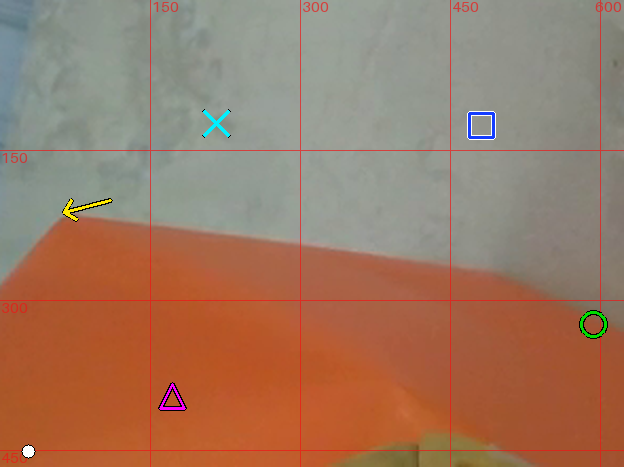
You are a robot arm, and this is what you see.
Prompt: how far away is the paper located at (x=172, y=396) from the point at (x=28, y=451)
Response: 28 millimetres

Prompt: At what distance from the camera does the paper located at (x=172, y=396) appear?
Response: 146 millimetres

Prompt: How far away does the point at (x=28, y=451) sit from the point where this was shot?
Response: 153 millimetres

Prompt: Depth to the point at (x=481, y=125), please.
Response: 288 millimetres

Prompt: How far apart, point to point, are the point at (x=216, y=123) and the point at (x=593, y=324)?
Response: 235 millimetres

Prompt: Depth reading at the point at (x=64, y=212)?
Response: 540 millimetres

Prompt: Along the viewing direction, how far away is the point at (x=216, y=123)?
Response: 418 millimetres

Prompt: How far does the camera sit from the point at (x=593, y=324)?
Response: 238 millimetres

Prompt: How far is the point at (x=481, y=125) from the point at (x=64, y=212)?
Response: 330 millimetres

